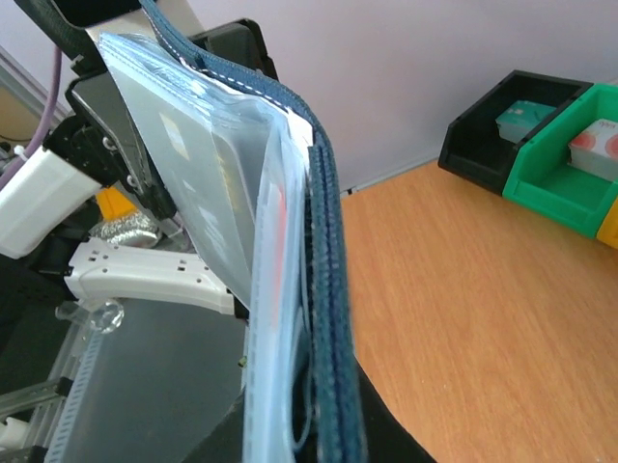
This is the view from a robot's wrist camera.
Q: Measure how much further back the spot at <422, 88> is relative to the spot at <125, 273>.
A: About 199 mm.
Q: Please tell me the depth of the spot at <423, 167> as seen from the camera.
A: About 651 mm.
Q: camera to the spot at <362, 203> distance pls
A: About 664 mm.
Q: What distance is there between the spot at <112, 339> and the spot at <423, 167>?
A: About 665 mm.
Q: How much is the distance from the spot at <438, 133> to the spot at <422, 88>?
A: About 99 mm.
